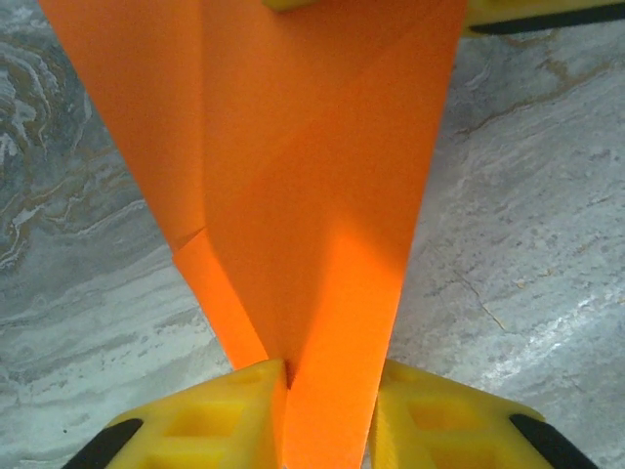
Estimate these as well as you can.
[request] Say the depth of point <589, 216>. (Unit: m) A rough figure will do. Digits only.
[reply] 0.10
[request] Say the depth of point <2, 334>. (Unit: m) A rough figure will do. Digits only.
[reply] 0.12
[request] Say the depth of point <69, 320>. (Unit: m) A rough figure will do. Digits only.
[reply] 0.12
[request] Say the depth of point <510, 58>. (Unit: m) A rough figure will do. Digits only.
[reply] 0.10
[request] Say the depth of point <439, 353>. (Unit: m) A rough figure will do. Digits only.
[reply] 0.11
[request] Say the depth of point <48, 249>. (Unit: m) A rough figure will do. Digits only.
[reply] 0.12
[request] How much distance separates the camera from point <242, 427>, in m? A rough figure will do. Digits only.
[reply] 0.06
